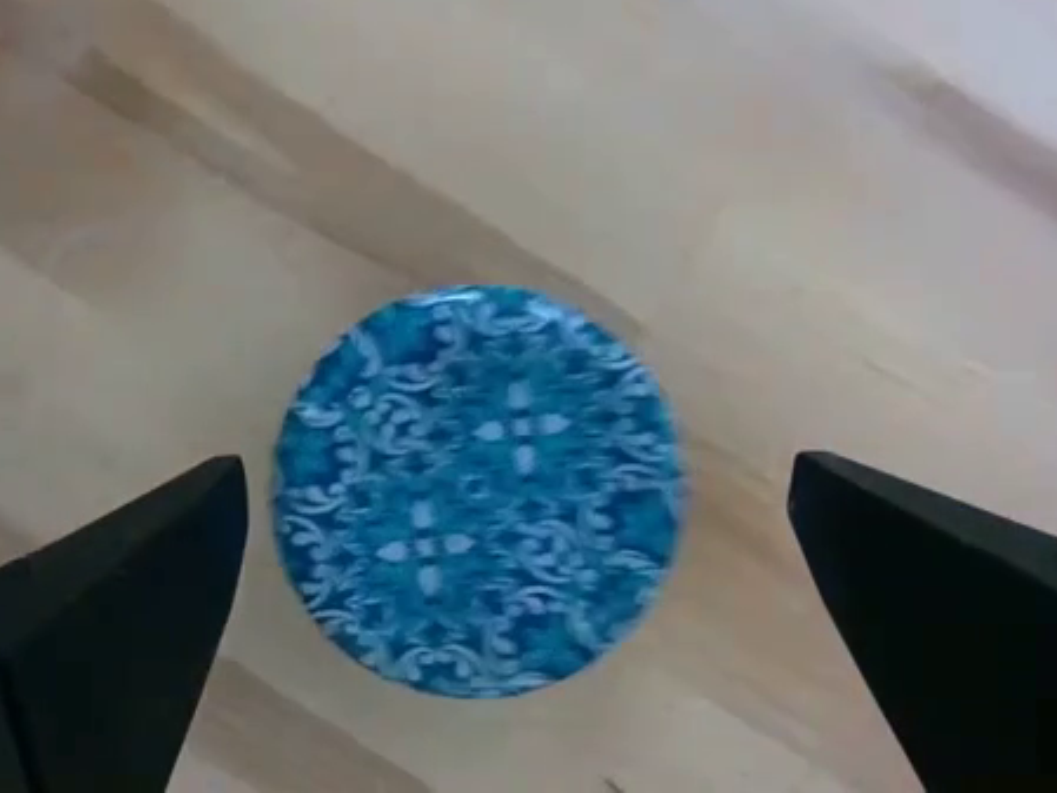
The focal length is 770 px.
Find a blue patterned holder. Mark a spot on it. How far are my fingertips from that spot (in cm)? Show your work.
Where the fingertips would meet: pixel (542, 502), depth: about 10.9 cm
Blue patterned holder: pixel (479, 483), depth: about 11.4 cm
Forward = object depth - fingertip depth = 11.4 - 10.9 = 0.5 cm
Right of the fingertips: about -0.9 cm
Down from the fingertips: about -0.2 cm
Total distance = sqrt(forward^2 + right^2 + down^2) = sqrt(0.5^2 + (-0.9)^2 + (-0.2)^2) = 1.0 cm
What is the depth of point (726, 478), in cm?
15.1
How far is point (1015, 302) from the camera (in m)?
0.151
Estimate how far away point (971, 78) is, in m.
0.152
